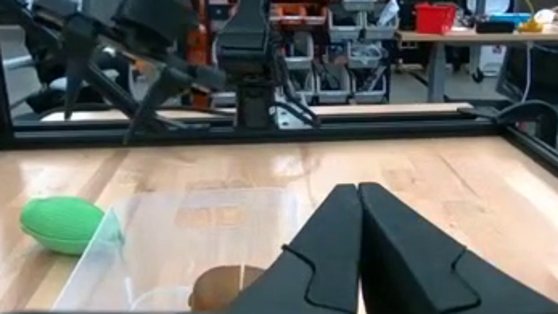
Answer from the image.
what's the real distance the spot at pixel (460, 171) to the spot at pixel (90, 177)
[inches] about 17.6 inches
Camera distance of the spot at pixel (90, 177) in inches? about 25.2 inches
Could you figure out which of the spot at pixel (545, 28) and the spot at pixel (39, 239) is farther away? the spot at pixel (545, 28)
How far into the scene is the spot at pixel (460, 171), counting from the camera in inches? about 24.7 inches
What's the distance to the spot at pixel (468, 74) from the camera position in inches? about 144.9 inches
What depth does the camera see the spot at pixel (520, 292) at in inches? about 2.4 inches
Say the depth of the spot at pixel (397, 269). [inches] about 2.9 inches
